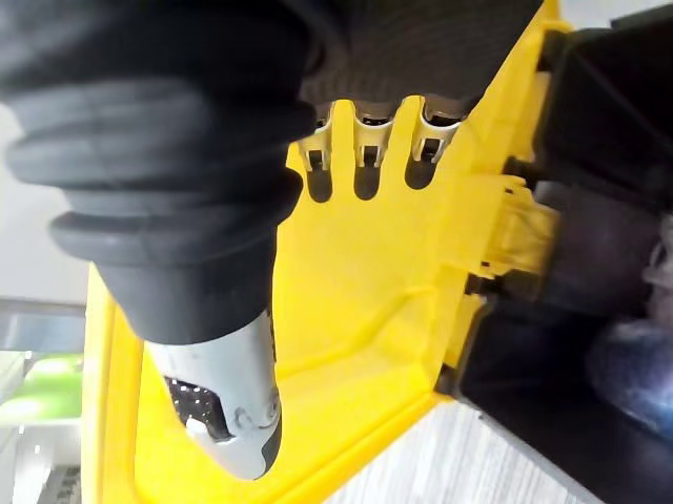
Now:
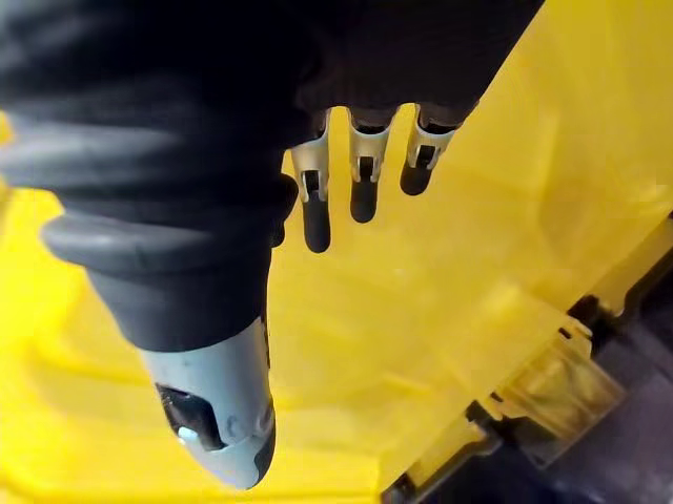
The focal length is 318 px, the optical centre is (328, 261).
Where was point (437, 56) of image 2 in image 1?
on the gripper
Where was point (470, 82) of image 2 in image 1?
on the gripper
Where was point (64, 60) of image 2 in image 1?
on the gripper
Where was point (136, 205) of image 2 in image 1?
on the gripper
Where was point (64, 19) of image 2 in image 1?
on the gripper
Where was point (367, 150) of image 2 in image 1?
moved
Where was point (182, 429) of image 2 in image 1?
on the gripper
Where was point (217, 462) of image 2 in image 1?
on the gripper
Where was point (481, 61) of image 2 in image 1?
on the gripper
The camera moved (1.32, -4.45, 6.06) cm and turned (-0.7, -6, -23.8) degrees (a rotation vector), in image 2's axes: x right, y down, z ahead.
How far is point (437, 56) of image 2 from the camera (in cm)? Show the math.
Match in image 1: it moves with the camera, so can't triangulate
Estimated depth ~ 6.0 cm
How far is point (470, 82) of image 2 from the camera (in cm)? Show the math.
Match in image 1: it moves with the camera, so can't triangulate
Estimated depth ~ 7.0 cm
